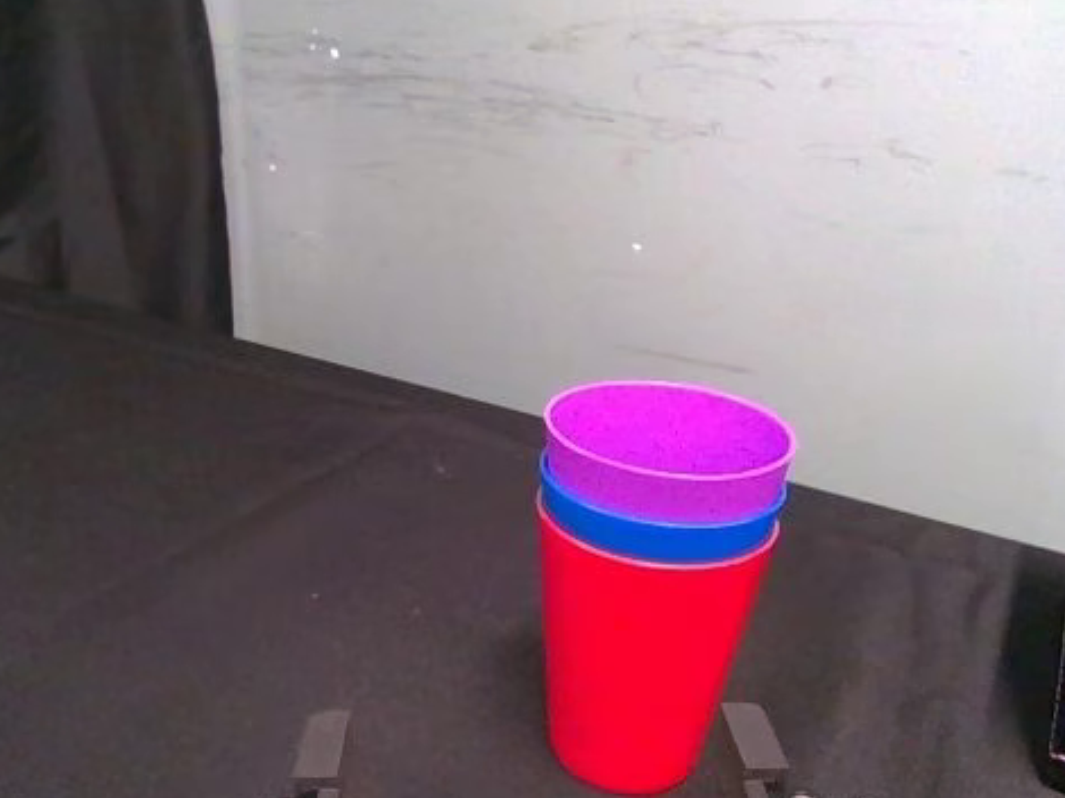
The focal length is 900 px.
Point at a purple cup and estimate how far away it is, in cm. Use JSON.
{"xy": [658, 450], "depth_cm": 25.4}
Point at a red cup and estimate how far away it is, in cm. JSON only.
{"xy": [642, 635], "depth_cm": 22.1}
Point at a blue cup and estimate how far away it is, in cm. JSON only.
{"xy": [658, 540], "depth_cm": 20.8}
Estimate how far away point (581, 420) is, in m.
0.25
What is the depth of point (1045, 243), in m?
0.60
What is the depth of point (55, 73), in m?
0.82
